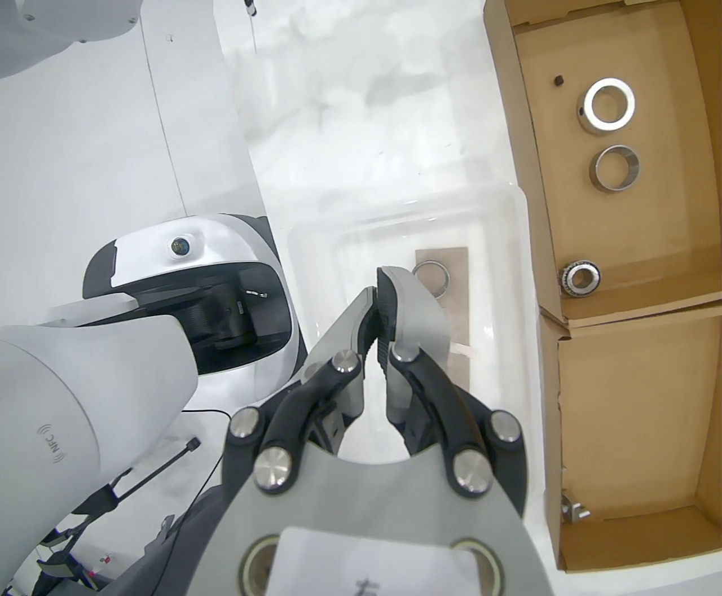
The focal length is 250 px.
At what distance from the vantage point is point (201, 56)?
89.5 centimetres

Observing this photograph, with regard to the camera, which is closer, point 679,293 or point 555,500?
point 679,293

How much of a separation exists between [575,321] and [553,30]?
0.931 ft

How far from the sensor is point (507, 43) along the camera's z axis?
0.23 metres

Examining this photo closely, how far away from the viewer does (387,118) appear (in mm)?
286

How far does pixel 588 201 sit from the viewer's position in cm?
27.3

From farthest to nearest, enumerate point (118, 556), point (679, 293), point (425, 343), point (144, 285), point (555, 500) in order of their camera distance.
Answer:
point (118, 556) → point (144, 285) → point (555, 500) → point (679, 293) → point (425, 343)

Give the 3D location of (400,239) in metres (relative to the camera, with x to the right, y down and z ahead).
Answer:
(0.022, -0.048, 0.310)

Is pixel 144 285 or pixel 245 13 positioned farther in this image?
pixel 144 285

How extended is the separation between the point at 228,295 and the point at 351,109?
65.0cm

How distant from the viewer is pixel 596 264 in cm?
28.6

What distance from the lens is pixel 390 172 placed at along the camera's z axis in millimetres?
298

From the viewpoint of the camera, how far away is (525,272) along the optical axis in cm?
30.1

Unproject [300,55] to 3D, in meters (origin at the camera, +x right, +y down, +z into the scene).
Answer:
(-0.091, -0.248, 0.280)

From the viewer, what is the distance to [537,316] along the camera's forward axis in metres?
0.31

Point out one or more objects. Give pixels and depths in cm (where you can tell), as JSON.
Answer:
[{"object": "tiny black screw", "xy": [558, 80], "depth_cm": 25.1}, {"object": "cardboard strip", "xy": [459, 339], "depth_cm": 32.4}, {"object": "metal ring", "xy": [431, 276]}, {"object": "tapered bearing", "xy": [581, 279], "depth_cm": 28.6}, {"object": "bearing race", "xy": [617, 167], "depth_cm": 26.2}, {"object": "clear plastic tray", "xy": [510, 294]}]

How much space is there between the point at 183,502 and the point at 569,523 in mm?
1759

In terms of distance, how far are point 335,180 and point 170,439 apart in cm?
162.6
